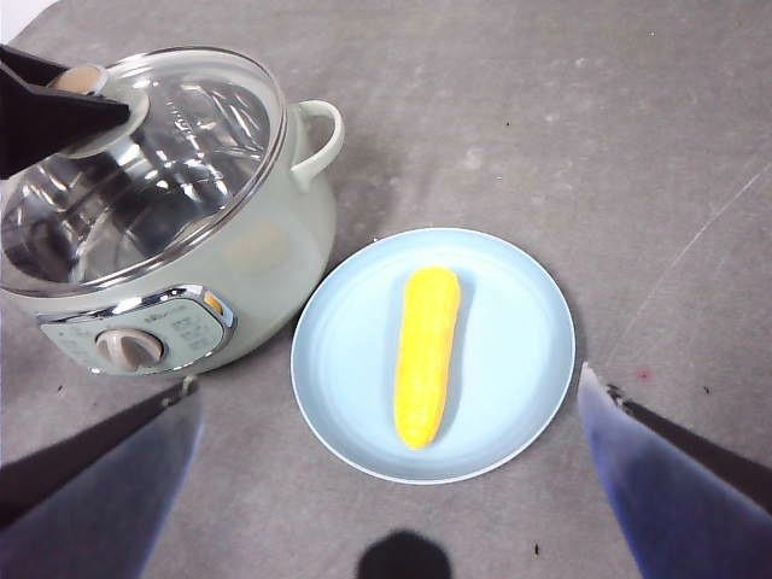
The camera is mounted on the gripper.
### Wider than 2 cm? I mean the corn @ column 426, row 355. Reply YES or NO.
YES.

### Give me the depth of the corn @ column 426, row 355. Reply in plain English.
The camera depth at the corn @ column 426, row 355 is 36.6 cm.

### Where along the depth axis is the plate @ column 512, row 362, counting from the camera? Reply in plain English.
Along the camera's viewing axis, the plate @ column 512, row 362 is 38.8 cm out.

